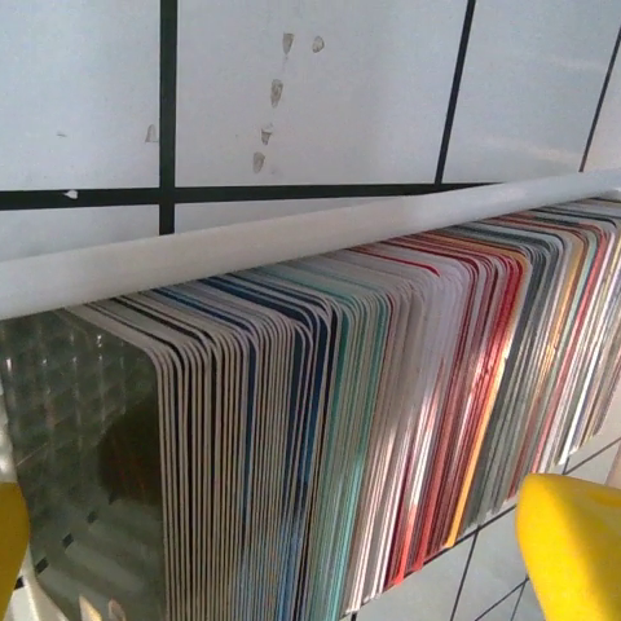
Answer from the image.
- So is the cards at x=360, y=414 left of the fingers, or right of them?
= right
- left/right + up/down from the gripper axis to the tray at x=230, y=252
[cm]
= left 0.6; up 4.3
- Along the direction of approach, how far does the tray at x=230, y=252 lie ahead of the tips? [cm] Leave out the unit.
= 1.5
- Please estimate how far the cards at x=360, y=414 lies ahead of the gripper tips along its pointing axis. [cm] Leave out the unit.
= 1.0
